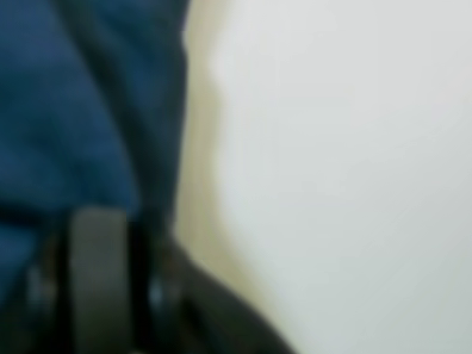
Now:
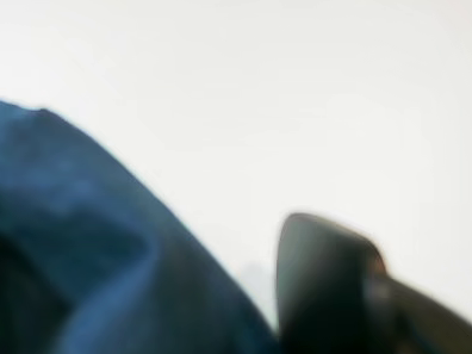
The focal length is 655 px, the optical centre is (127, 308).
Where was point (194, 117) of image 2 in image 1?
out of view
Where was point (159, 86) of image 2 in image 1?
out of view
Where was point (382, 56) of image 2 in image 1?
out of view
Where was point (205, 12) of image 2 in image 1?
out of view
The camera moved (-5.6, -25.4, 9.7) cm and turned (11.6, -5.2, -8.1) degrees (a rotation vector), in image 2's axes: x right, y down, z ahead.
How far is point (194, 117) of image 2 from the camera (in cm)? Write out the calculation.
In image 1: out of view, so can't triangulate
Depth by eye ≈ 11.7 cm
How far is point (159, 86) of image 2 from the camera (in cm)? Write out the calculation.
In image 1: out of view, so can't triangulate
Depth by eye ≈ 11.8 cm
